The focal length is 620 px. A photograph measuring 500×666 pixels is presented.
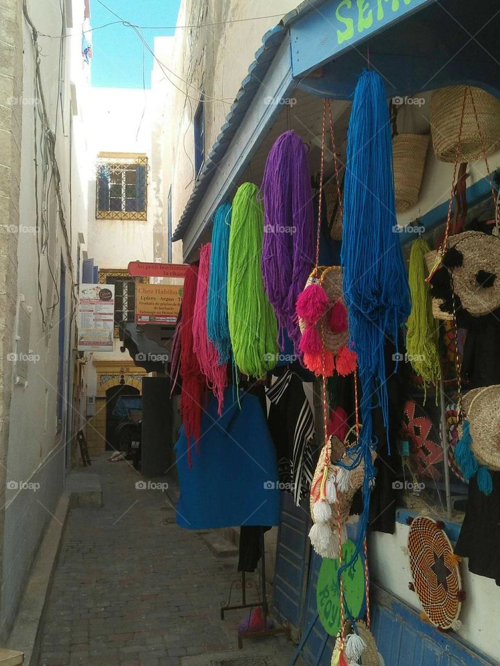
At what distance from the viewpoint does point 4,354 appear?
342 cm

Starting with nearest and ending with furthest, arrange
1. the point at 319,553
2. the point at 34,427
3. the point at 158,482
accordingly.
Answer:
the point at 319,553
the point at 34,427
the point at 158,482

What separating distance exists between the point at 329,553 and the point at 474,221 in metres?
1.59

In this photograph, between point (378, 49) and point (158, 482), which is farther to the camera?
point (158, 482)

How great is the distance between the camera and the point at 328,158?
381 cm

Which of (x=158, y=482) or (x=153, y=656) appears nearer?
(x=153, y=656)

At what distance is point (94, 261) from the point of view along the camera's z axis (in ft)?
64.1

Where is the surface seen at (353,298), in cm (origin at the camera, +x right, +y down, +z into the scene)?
(34, -12, 204)

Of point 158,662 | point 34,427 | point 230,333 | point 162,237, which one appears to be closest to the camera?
point 230,333

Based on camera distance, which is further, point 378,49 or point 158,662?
point 158,662

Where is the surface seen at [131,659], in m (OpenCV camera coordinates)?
(-0.87, 2.40, 4.61)

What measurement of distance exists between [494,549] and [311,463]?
2.10 metres

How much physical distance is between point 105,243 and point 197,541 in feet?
45.7

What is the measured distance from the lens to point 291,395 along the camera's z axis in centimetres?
450

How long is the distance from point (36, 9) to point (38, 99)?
26.4 inches

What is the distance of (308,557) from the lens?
4.55 metres

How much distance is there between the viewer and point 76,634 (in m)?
5.06

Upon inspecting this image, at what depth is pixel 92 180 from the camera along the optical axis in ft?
66.3

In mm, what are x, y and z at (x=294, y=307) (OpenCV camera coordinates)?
(192, -112, 2654)

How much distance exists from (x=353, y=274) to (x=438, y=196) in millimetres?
1286

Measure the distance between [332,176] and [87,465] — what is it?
13.5 m

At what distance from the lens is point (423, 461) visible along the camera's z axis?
10.8 ft

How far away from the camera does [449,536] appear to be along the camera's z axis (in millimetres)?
2886
